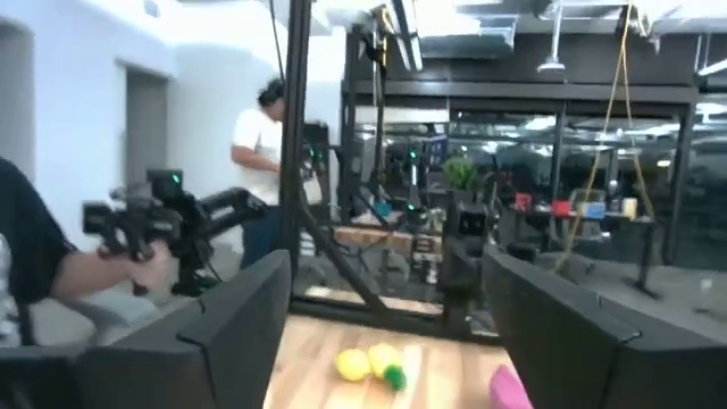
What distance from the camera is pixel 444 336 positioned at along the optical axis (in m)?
0.587

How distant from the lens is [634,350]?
56 millimetres

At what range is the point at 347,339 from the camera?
0.579 metres

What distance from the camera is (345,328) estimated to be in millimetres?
604

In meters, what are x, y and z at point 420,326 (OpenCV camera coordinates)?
(0.097, 0.204, 0.595)

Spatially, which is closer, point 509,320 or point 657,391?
point 657,391

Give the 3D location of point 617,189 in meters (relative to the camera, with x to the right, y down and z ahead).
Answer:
(2.302, -0.108, 3.267)

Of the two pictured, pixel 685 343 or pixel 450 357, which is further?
pixel 450 357

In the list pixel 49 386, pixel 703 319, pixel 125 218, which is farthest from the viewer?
pixel 703 319

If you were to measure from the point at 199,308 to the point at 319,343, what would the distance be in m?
0.536

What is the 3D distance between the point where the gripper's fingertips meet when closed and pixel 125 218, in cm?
43.8

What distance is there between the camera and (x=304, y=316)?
0.635 metres

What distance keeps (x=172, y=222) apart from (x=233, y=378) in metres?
0.435

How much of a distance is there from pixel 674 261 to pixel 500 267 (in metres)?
4.394

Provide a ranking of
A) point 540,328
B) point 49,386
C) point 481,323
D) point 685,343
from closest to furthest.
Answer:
point 49,386 < point 685,343 < point 540,328 < point 481,323

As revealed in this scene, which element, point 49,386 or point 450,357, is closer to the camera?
point 49,386

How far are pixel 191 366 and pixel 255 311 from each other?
0.023 metres

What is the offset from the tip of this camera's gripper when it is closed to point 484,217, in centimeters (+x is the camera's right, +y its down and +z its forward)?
(16.2, 0.4, 40.3)

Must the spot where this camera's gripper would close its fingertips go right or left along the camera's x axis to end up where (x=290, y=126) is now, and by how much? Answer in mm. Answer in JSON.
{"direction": "left", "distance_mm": 133}

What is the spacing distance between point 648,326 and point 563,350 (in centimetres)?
1.5

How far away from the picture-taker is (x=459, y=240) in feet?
1.731

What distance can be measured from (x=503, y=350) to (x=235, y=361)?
1.918 feet

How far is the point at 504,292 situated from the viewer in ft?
0.302

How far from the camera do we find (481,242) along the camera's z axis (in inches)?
20.43

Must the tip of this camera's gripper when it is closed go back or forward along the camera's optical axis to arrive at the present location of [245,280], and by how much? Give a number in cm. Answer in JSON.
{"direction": "back", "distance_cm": 2.6}

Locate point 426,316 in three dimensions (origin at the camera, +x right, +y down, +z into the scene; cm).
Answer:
(10.9, 19.2, 61.3)

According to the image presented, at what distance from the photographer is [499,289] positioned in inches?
3.75
